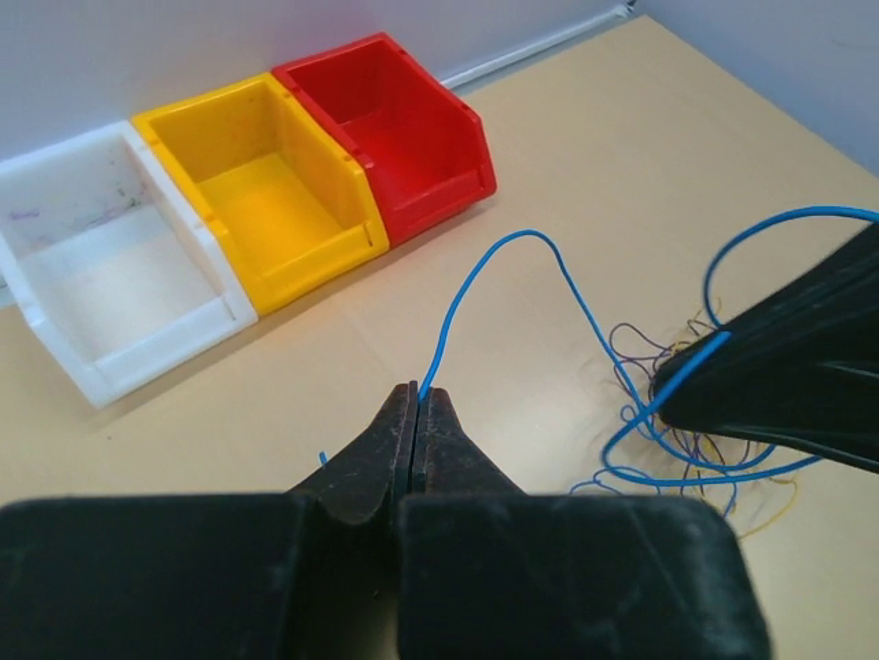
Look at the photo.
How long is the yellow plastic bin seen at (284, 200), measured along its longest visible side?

7.1 inches

